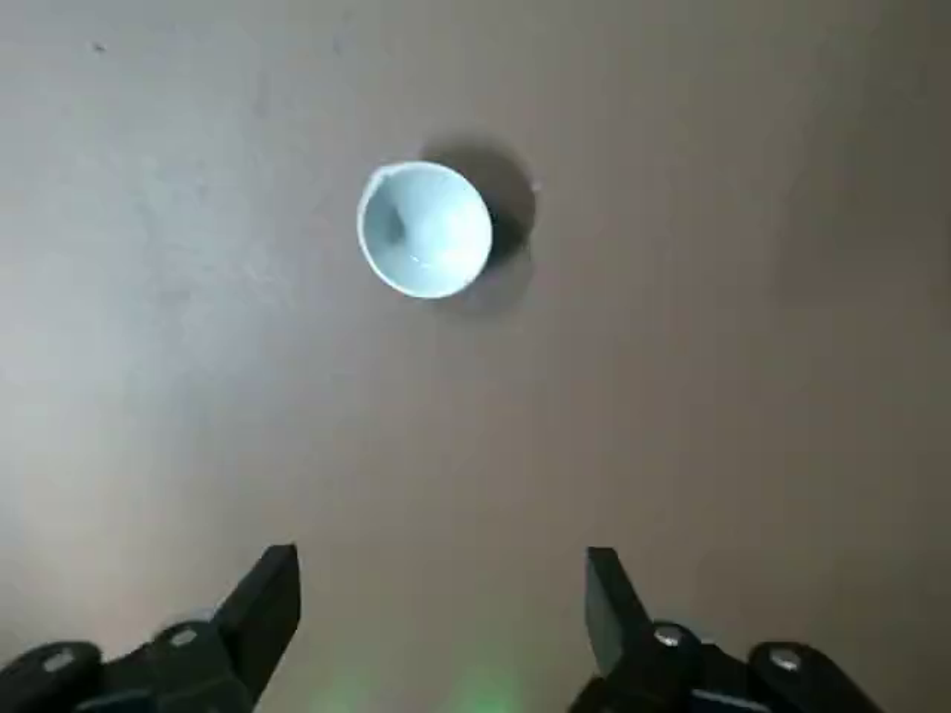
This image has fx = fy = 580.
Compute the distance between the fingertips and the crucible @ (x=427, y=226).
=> 185 mm
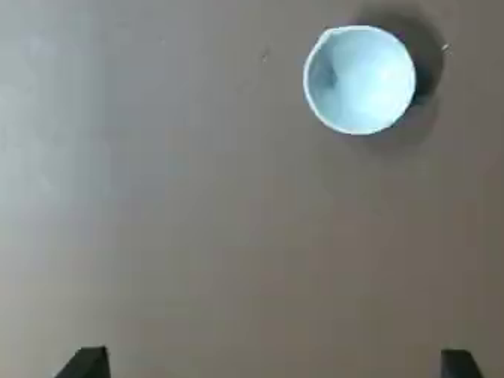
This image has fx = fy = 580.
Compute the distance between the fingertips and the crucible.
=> 231 mm
